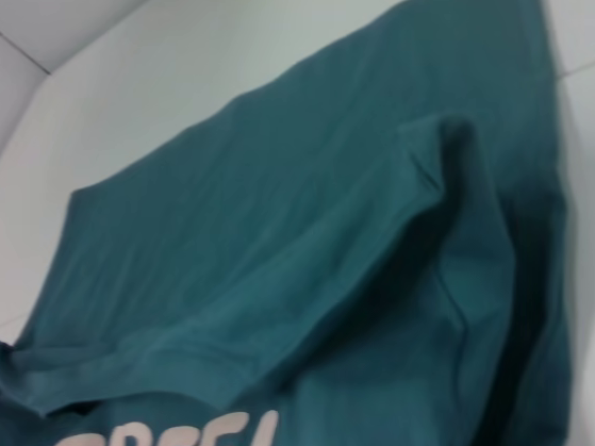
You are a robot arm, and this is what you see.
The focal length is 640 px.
### Tell me the distance between pixel (220, 295) and pixel (457, 178). I need it in cm.
Roughly 22.6 cm in a straight line.

### Which one is more distant from the lens: pixel (378, 0) or pixel (220, 295)?
The farther one is pixel (378, 0).

### Is distance camera to pixel (457, 178) smaller than 20 cm?
no

